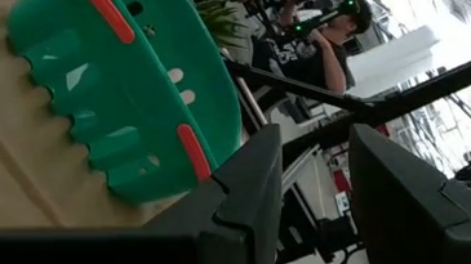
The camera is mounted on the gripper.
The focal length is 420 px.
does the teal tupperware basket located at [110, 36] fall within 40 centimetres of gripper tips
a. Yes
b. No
a. Yes

